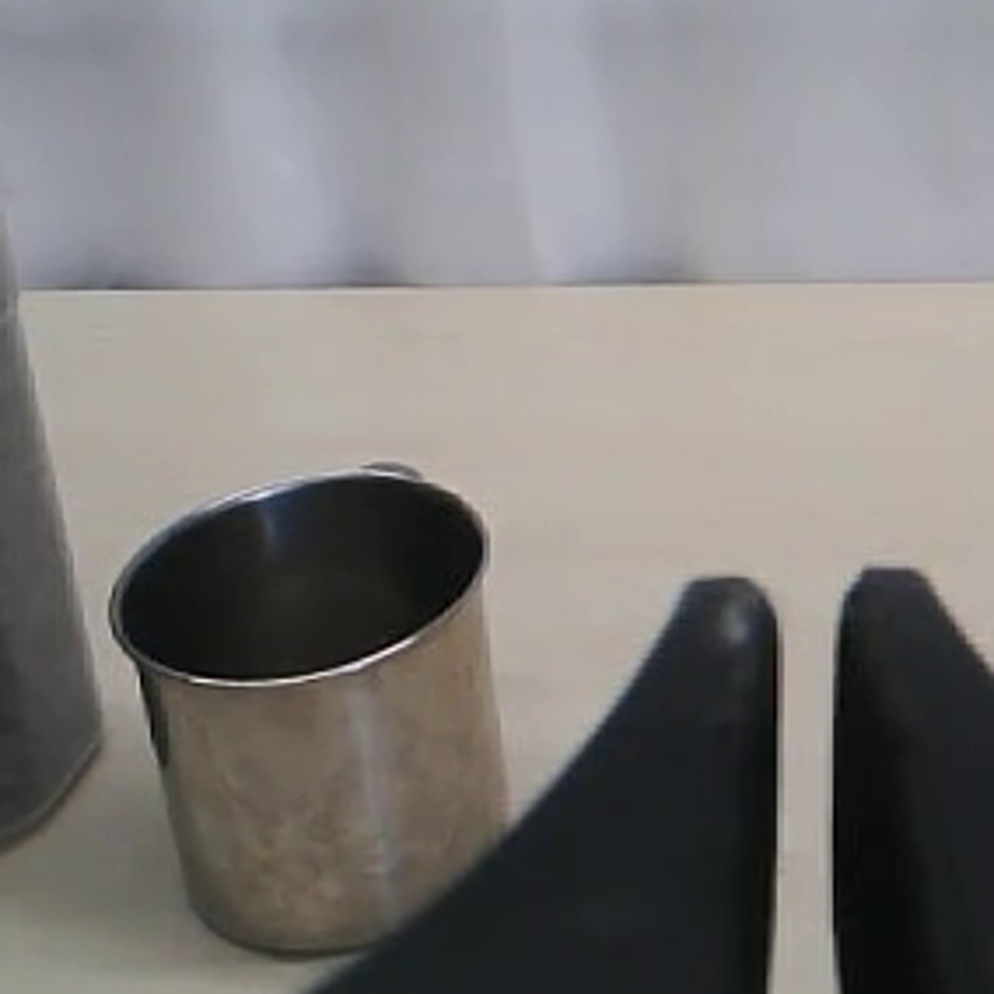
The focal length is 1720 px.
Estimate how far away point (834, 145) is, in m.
0.721
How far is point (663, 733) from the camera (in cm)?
9.1
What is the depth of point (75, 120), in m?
0.734
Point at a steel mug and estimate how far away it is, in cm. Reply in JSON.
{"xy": [302, 621], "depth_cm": 44.8}
